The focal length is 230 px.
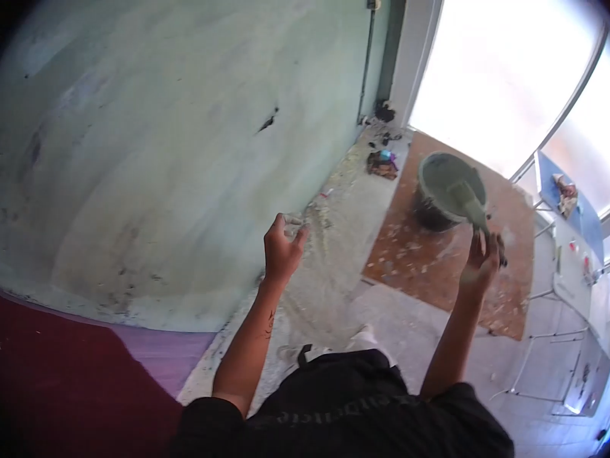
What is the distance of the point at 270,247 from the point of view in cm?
43.0

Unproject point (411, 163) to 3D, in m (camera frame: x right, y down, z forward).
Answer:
(0.452, -0.283, 0.898)

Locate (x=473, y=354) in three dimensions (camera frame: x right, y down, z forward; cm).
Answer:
(126.6, 95.6, 123.3)

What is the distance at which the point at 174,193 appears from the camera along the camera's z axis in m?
0.60

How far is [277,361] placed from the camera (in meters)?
1.36

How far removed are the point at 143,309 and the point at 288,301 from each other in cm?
95.3

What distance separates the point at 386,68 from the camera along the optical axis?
1507mm

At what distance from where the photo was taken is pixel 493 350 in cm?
119.7

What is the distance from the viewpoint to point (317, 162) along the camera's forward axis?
139.1 centimetres

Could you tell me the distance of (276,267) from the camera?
0.42m

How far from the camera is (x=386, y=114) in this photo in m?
1.90

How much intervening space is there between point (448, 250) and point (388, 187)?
3.756 ft

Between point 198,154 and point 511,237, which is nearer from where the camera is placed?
point 198,154

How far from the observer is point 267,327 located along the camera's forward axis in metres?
0.39

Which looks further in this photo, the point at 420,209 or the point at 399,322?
the point at 399,322

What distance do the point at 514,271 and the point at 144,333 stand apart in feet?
5.14

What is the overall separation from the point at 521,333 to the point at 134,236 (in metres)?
1.52

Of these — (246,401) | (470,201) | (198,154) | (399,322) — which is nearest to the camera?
(246,401)

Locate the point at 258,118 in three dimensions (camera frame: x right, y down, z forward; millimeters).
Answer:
(-171, -400, 770)

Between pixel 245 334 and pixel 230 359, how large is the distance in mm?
55

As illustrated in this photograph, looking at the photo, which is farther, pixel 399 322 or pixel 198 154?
pixel 399 322

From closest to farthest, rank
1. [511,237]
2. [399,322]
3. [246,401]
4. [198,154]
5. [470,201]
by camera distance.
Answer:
1. [246,401]
2. [470,201]
3. [198,154]
4. [511,237]
5. [399,322]

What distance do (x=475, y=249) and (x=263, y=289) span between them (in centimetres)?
42.1
